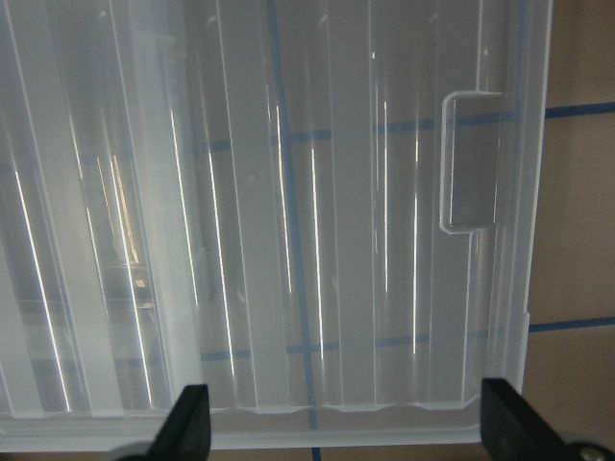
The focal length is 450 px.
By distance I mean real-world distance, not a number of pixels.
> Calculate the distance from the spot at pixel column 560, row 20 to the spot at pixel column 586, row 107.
About 87 millimetres.
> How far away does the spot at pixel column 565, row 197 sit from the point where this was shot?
About 466 millimetres.
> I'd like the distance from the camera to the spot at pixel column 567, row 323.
About 507 millimetres.
